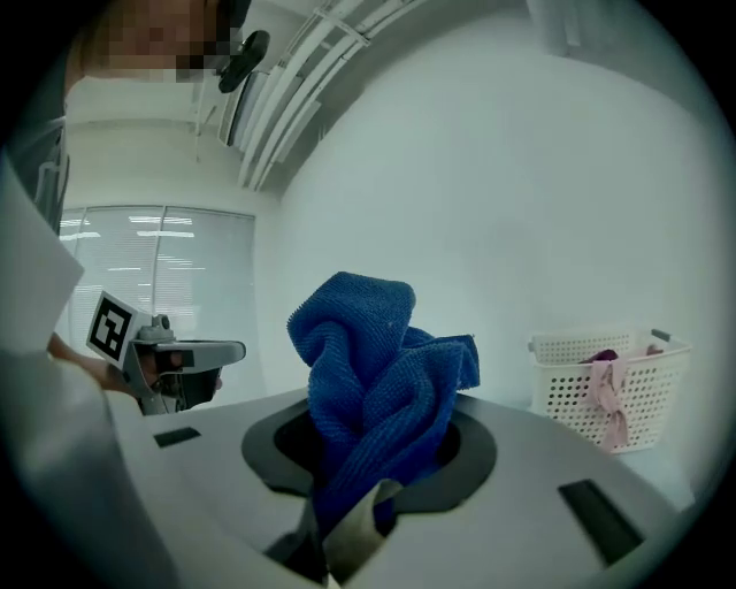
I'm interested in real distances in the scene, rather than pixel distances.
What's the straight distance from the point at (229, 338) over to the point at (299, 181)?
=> Just about 70.0 in.
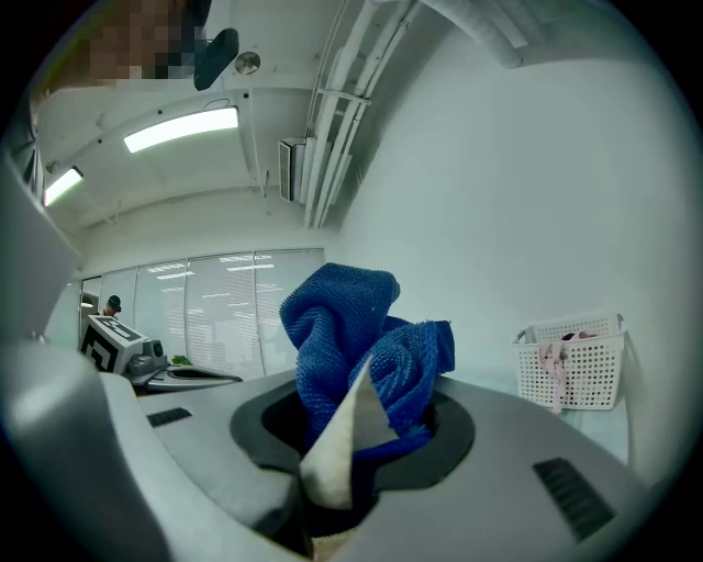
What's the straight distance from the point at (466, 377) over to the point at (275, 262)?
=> Just about 98.7 in.
